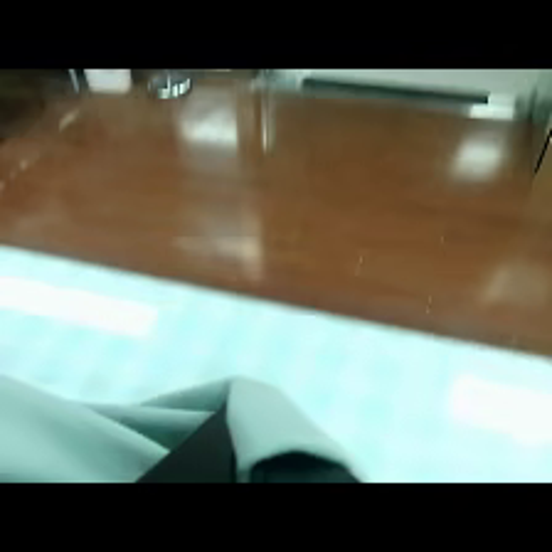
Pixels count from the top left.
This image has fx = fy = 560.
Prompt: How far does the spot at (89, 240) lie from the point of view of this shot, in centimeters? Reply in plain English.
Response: The spot at (89, 240) has a depth from the camera of 103.5 cm.

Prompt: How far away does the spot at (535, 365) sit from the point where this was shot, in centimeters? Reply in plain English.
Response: From the viewpoint of this photo, the spot at (535, 365) is 80.0 cm away.

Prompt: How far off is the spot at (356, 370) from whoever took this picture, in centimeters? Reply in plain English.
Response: Along the camera's viewing axis, the spot at (356, 370) is 81.4 cm out.

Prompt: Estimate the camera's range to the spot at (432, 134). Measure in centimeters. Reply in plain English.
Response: Relative to the camera, the spot at (432, 134) sits at a depth of 121.6 cm.

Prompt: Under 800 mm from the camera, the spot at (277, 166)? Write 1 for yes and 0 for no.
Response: 0

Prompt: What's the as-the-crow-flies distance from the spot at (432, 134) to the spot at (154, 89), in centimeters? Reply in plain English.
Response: The Euclidean distance from the spot at (432, 134) to the spot at (154, 89) measures 66.5 cm.

